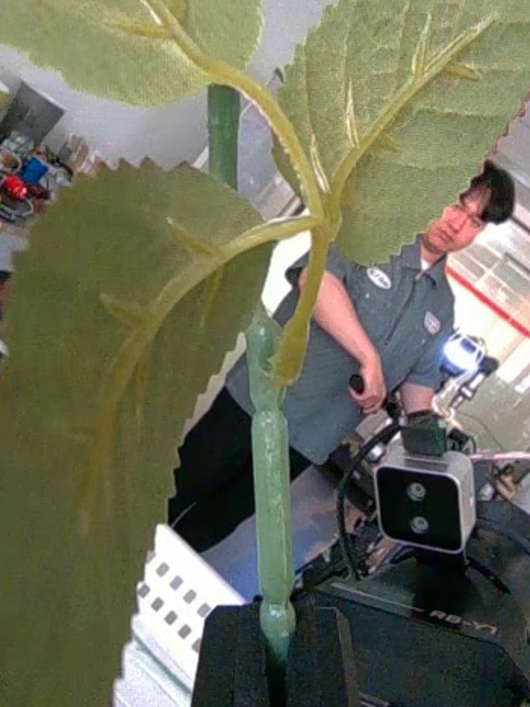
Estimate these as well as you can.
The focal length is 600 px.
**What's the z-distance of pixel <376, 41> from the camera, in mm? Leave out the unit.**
83

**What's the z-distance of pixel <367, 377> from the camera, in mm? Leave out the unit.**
1586

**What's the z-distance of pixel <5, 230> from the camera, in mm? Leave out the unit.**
1858

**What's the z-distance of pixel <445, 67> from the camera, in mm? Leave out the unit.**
82

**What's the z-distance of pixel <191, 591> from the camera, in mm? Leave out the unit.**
793

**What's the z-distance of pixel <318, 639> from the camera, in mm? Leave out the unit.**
93

